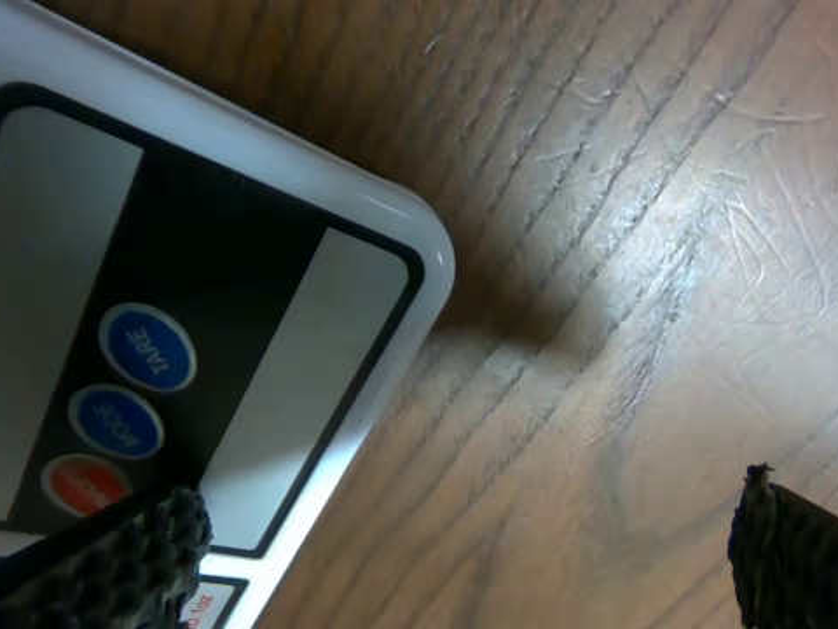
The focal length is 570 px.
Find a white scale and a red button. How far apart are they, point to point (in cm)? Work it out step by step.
White scale: at (182, 282), depth ≈ 7.6 cm
Red button: at (86, 483), depth ≈ 8.7 cm
Gap across the image ≈ 3.7 cm
Depth gap = 8.7 - 7.6 = 1.1 cm
Distance = √(gap across the image² + depth gap²) = √(3.7² + 1.1²) = 3.9 cm
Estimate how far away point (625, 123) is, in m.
0.100
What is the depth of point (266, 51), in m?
0.083
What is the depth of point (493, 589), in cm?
14.9
